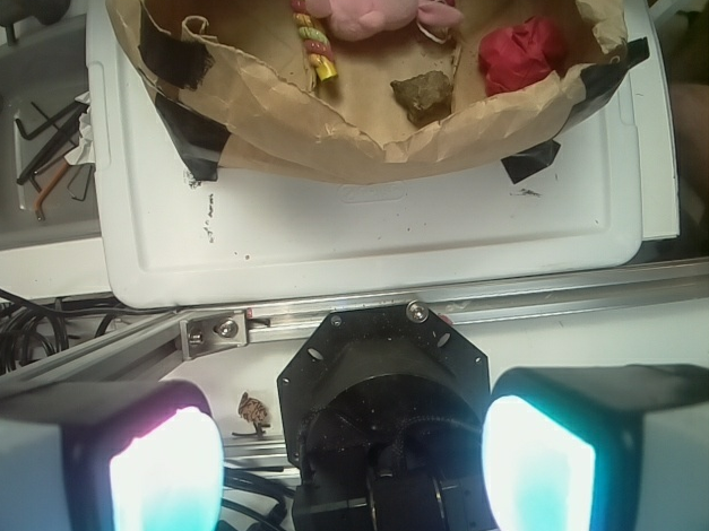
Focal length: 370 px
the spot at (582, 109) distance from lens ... 17.8 cm
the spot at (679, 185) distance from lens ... 30.5 cm
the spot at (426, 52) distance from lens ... 28.4 cm
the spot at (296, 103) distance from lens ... 16.2 cm
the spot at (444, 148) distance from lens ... 16.6 cm
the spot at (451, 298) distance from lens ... 29.5 cm
